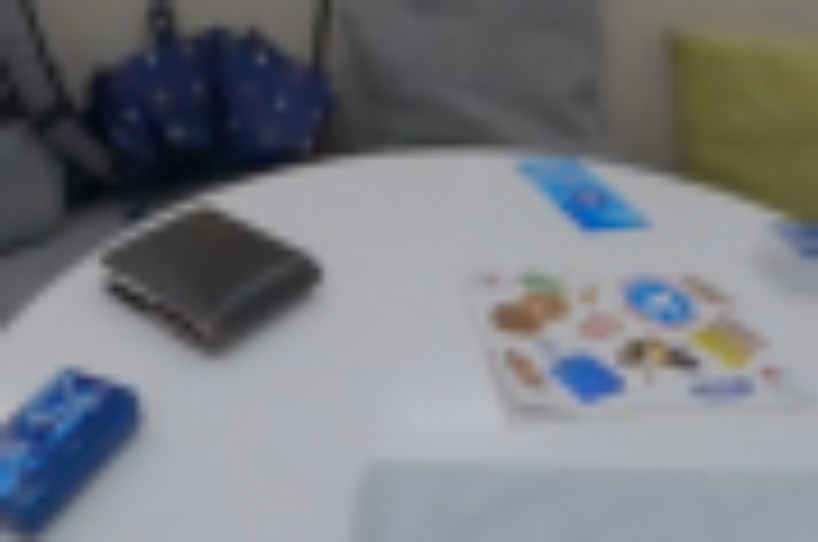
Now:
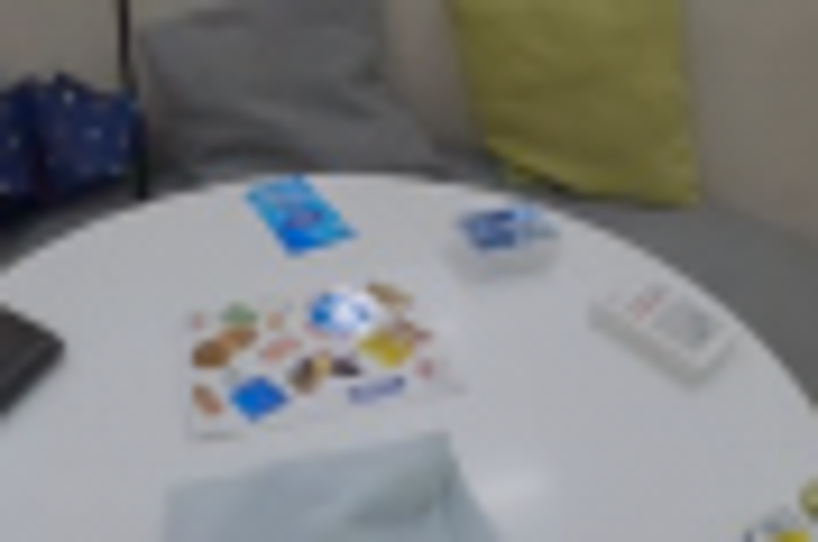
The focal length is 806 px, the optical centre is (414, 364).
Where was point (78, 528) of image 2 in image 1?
[360, 503]
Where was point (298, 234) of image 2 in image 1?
[588, 213]
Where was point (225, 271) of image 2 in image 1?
[509, 235]
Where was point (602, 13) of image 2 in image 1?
out of view
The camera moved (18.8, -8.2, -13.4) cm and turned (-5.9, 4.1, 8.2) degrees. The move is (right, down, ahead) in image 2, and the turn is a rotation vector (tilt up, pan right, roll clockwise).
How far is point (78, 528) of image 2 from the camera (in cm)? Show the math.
Same point in image 1: (360, 503)
Lens distortion: too large to triangulate
Estimated depth ≈ 52.0 cm
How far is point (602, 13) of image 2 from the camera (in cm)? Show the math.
Same point in image 1: out of view, so can't triangulate
Estimated depth ≈ 125.0 cm
